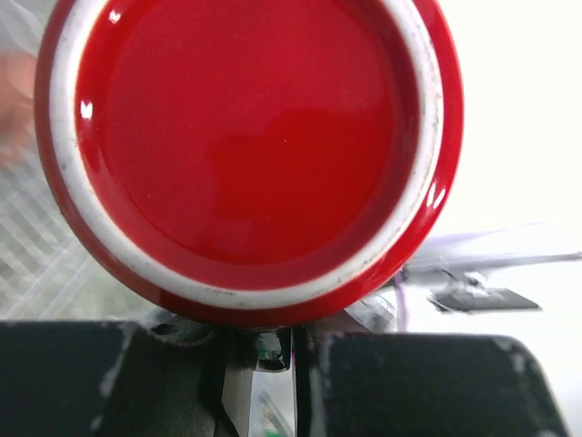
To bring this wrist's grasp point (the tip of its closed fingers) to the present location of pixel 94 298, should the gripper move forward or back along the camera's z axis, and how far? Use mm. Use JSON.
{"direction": "forward", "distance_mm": 395}

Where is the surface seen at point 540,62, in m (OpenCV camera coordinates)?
(0.466, -0.294, 0.654)

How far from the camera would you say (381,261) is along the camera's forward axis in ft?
0.219

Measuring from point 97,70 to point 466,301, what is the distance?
936 mm

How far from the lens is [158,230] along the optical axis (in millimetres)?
70

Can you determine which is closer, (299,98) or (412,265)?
(299,98)

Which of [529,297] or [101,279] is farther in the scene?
[529,297]

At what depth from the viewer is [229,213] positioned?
6.8cm

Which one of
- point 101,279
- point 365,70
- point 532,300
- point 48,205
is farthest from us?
point 532,300

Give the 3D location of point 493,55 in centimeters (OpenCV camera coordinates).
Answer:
(37.8, -30.8, 65.4)

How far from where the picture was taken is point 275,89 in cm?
6.5

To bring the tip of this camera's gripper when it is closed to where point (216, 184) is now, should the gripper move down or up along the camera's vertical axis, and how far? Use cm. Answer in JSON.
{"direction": "up", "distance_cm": 2.5}

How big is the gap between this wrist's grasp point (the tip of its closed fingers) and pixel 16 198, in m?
0.464

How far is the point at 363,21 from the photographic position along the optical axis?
6.3cm

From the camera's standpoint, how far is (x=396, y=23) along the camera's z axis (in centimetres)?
6.1

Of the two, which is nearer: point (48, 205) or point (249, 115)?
point (249, 115)

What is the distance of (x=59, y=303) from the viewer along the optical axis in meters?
0.489

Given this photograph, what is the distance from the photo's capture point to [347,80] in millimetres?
64

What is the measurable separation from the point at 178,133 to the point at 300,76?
25 mm

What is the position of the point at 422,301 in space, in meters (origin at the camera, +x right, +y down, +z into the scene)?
(0.332, 0.203, 0.888)

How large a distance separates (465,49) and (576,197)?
1.577 feet

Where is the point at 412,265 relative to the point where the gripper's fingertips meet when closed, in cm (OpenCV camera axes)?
(33.9, 10.3, 81.7)

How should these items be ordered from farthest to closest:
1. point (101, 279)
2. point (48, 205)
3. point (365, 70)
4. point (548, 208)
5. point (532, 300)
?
point (548, 208)
point (532, 300)
point (101, 279)
point (48, 205)
point (365, 70)

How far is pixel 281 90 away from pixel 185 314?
47mm

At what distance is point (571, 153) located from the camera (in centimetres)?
76.5

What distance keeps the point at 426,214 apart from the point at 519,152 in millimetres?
867

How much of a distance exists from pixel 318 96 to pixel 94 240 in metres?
0.051
